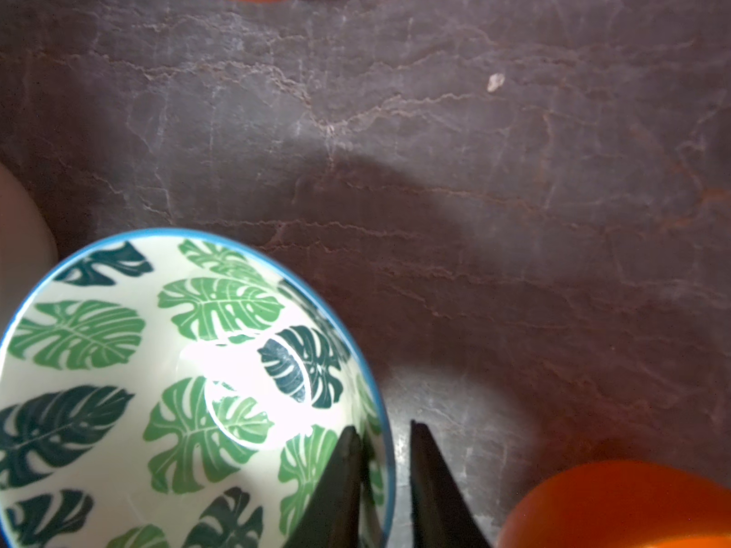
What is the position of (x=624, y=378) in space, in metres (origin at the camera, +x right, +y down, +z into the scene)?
(0.106, 0.040, 0.121)

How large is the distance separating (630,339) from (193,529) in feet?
0.598

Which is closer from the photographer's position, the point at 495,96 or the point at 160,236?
the point at 160,236

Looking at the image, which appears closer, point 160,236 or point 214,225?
point 160,236

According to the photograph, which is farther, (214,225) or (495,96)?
(214,225)

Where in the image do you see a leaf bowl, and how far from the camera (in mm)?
(175, 380), 132 mm

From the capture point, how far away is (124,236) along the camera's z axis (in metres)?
0.085

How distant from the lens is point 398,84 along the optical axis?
0.411ft

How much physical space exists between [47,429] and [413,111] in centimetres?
16.4

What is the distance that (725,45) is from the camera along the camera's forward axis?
0.351 feet

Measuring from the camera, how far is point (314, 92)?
0.130 m

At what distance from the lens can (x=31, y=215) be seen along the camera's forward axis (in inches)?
4.92

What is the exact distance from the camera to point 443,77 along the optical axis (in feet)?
0.402

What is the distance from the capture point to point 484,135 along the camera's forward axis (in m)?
0.122

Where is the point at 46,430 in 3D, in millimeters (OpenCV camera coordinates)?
(-101, 46, 103)

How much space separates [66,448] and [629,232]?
0.215m

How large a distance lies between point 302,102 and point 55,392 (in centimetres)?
12.9

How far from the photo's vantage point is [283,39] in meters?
0.131
